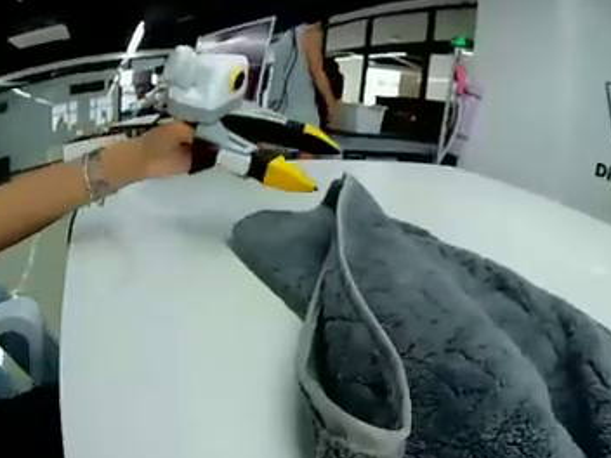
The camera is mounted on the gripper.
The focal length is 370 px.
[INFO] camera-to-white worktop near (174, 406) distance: 154mm.
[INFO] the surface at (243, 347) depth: 204mm.
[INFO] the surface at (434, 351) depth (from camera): 158mm.
